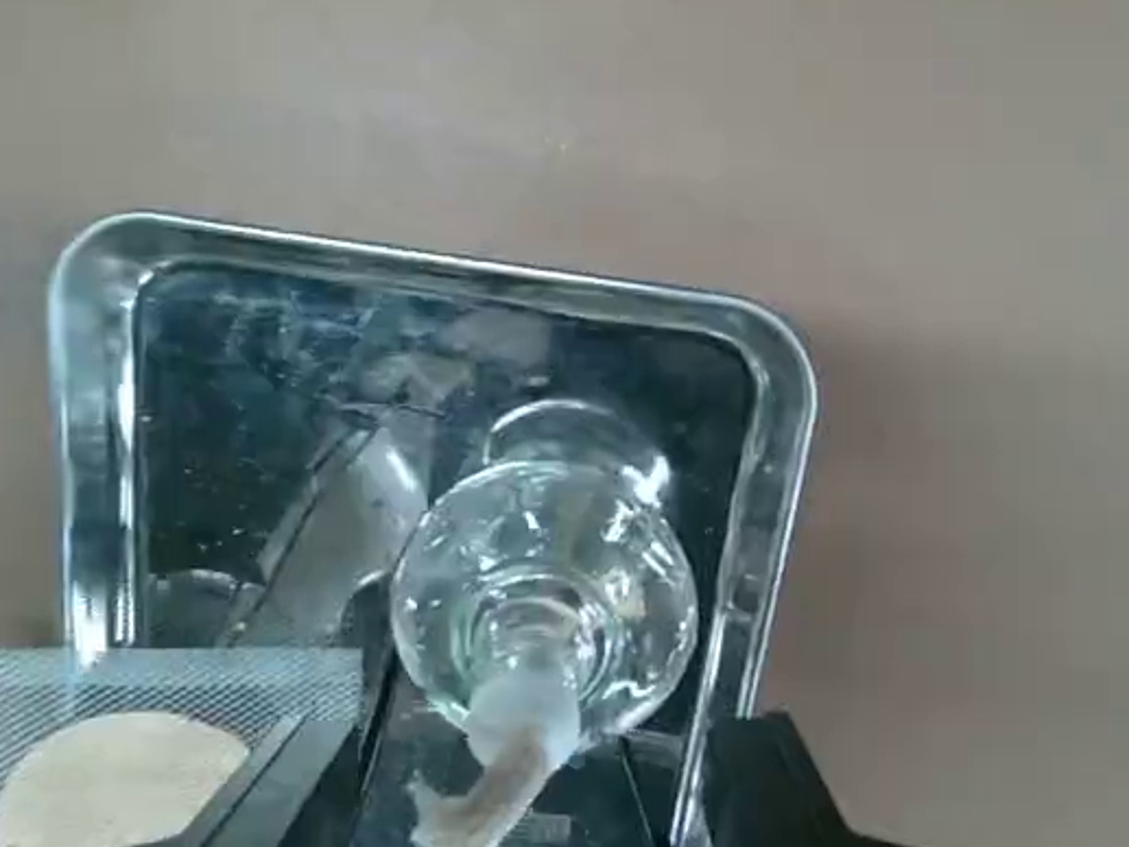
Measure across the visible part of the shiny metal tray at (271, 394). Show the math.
True size ≈ 20.5 cm
Edge pixels: (65, 567), (759, 666)
Size in the image = √((759 − 65)² + (666 − 567)²) = 701 px
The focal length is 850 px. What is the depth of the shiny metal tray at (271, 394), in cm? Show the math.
Distance from the camera = focal length × true size / size in the image = 850 × 20.5 / 701 = 24.9 cm
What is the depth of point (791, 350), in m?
0.216
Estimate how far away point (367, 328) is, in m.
0.240
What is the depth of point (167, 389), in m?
0.247
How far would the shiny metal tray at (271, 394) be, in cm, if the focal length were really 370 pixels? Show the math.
Distance from the camera = focal length × true size / size in the image = 370 × 20.5 / 701 = 10.8 cm
